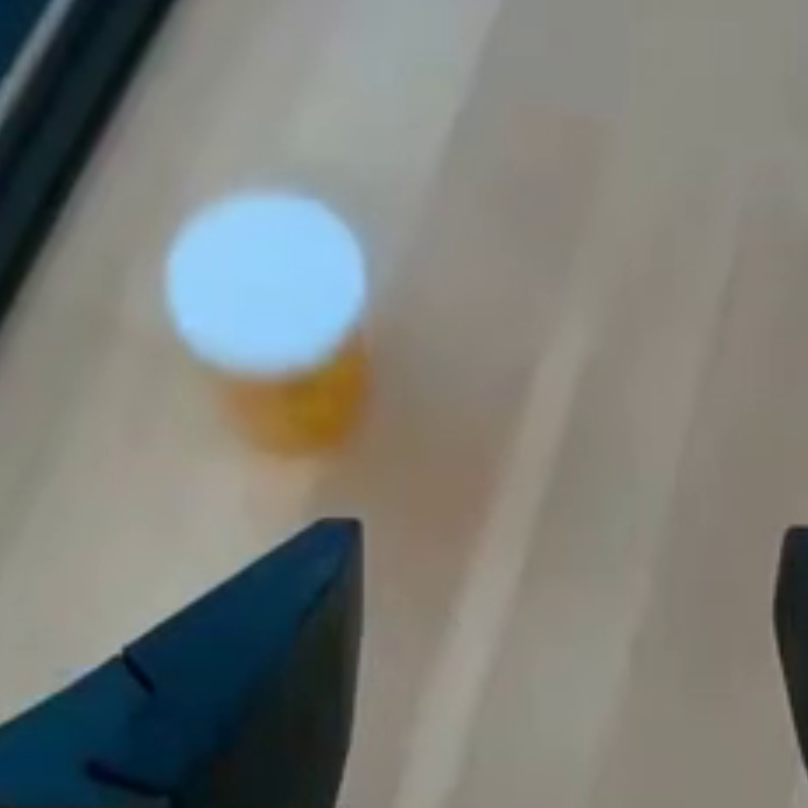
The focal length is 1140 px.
the white cap aperture needed ... 44 mm
camera depth of the white cap ... 254 mm
